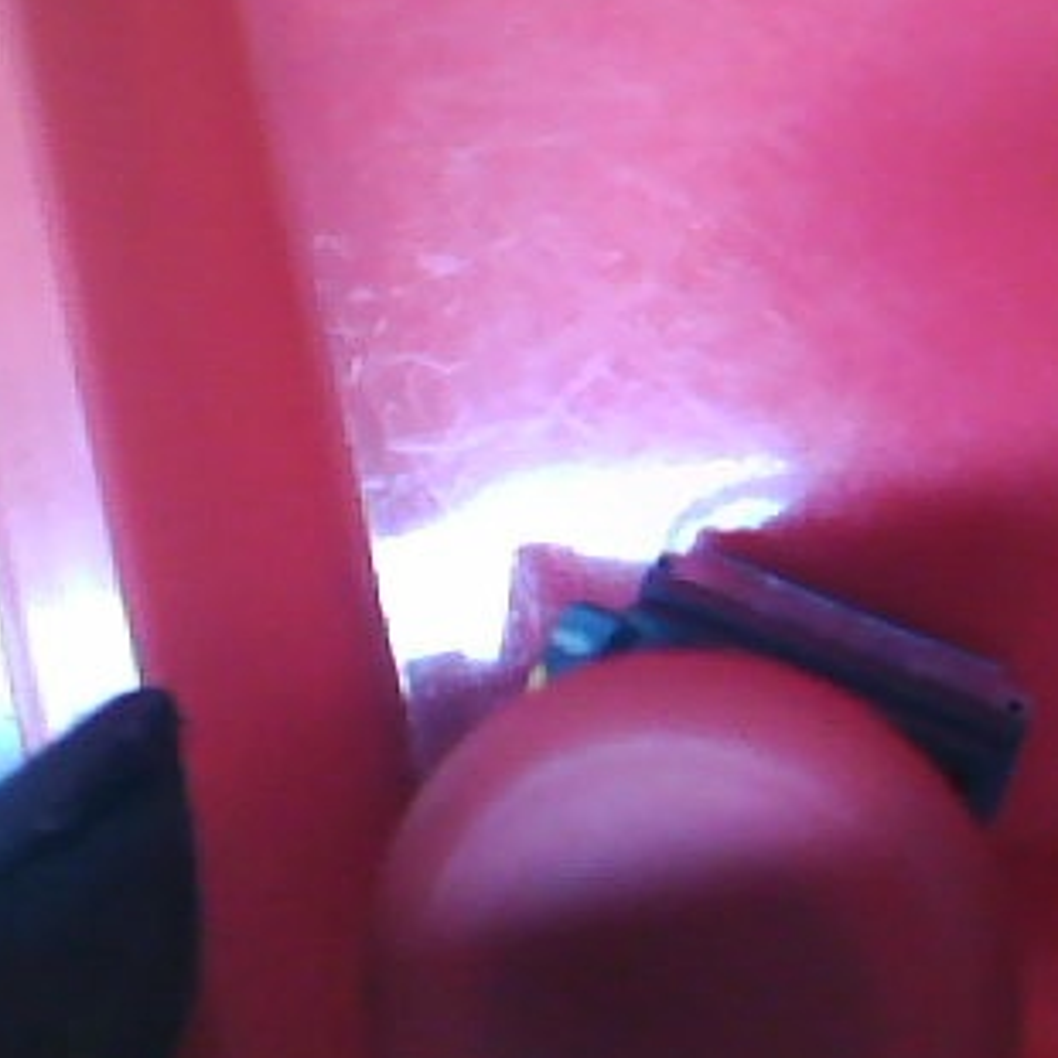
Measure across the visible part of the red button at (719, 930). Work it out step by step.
Actual span: about 3.7 cm
Opposite edges: (380, 930), (1008, 930)
Apparent span = 1008 - 380 = 628 px
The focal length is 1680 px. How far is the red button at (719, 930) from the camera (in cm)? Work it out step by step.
Distance from the camera = focal length * actual span / apparent span = 1680 * 3.7 / 628 = 9.9 cm
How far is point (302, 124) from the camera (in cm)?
18.3
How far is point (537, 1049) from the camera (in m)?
0.10
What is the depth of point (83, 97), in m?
0.16
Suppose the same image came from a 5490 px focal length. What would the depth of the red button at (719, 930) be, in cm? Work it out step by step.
Distance from the camera = focal length * actual span / apparent span = 5490 * 3.7 / 628 = 32.3 cm
